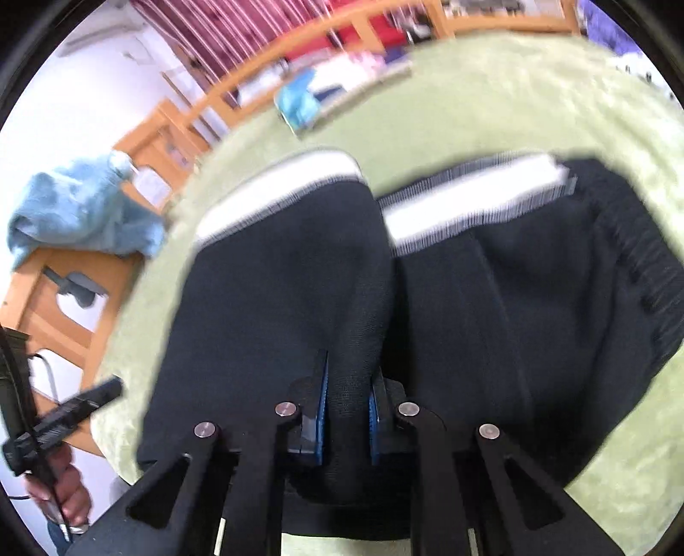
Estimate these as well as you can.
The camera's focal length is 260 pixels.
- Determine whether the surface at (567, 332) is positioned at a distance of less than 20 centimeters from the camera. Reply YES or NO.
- YES
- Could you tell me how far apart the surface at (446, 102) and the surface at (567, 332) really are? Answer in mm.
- Estimated: 397 millimeters.
